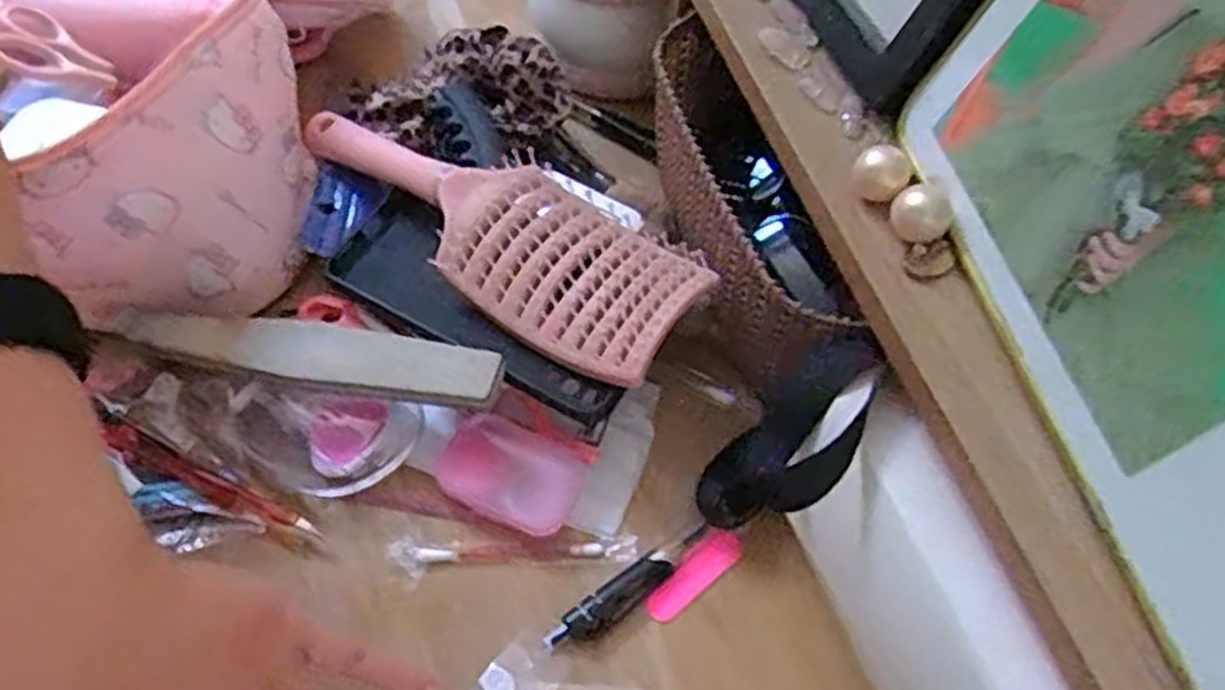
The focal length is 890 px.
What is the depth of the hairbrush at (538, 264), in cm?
40.1
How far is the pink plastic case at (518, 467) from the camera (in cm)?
38.7
